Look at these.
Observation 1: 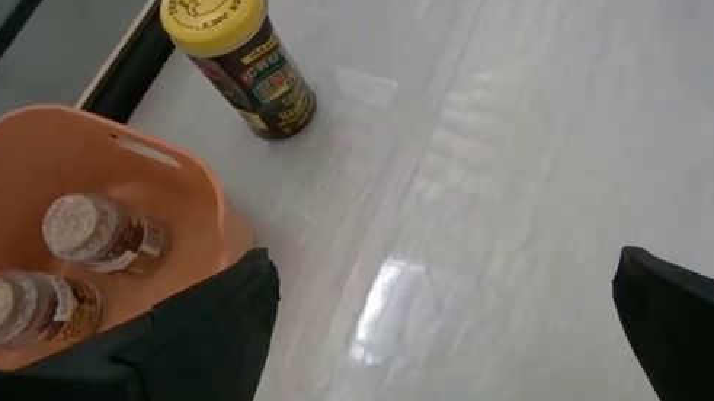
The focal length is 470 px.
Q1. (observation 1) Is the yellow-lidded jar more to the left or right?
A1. Left

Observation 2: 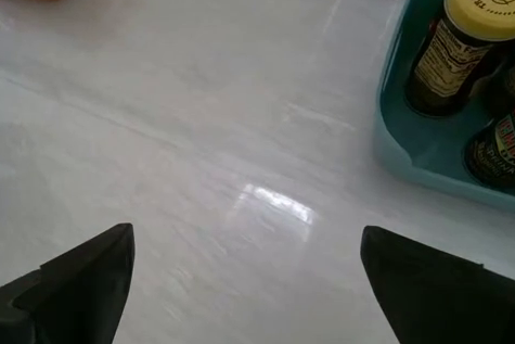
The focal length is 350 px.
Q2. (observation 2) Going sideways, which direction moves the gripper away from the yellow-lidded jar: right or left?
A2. Left

